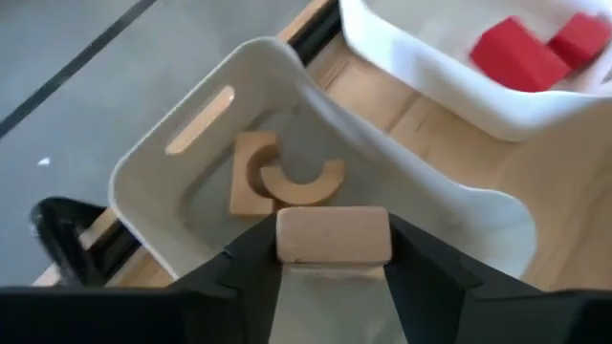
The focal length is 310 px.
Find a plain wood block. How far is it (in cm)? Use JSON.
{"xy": [332, 236], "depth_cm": 8.7}
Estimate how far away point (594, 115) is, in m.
0.244
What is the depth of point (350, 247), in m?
0.086
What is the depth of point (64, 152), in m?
1.366
